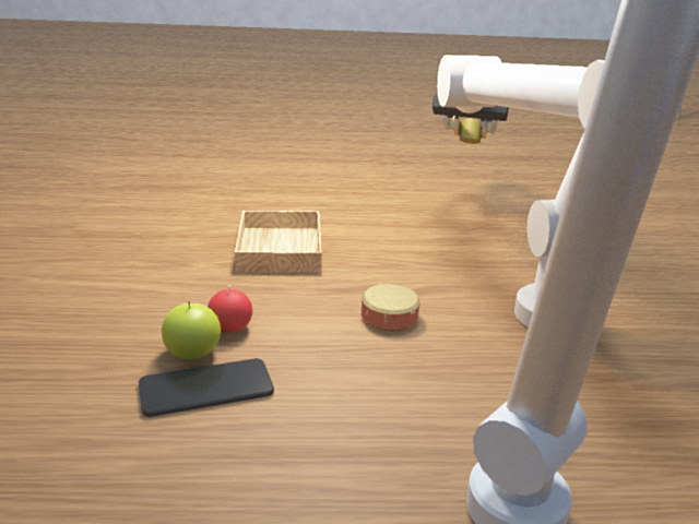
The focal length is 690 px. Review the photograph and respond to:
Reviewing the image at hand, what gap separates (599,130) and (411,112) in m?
1.653

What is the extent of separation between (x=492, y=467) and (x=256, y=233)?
28.94 inches

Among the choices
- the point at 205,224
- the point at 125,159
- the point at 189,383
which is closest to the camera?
the point at 189,383

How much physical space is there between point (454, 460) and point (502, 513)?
0.117 m

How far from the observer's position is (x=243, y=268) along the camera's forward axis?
1132 millimetres

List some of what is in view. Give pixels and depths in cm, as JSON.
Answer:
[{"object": "can", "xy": [390, 307], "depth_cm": 98.4}, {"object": "cylinder", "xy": [471, 131], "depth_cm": 139.9}, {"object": "phone", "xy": [204, 386], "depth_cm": 84.7}, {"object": "tray", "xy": [279, 239], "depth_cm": 124.8}]

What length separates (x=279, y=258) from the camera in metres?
1.128

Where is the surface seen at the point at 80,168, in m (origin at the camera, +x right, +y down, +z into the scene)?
(-0.600, -0.208, 1.549)

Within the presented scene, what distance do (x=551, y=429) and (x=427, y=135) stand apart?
4.492 feet

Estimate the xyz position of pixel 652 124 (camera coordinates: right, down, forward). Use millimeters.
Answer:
(207, -94, 475)

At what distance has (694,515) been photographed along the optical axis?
2.306ft

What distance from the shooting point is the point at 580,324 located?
0.557m

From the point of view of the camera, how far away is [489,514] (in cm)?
65.5

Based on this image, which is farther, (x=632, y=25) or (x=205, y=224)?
(x=205, y=224)

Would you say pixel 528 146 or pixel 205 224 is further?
pixel 528 146

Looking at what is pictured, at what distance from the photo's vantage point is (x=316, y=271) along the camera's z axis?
3.749 ft

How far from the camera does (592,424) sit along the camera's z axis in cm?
82.6

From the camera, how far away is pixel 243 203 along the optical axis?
55.23 inches
